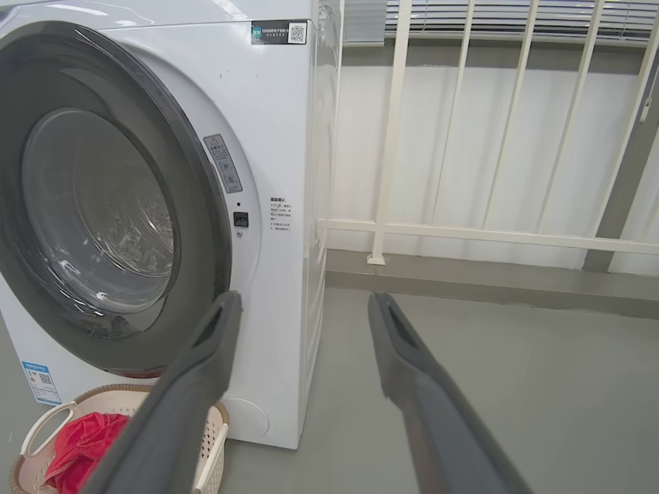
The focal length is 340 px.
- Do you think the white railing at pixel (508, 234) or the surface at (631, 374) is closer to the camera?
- the surface at (631, 374)
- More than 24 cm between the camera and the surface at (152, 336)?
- yes
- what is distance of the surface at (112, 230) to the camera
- 54.7 cm
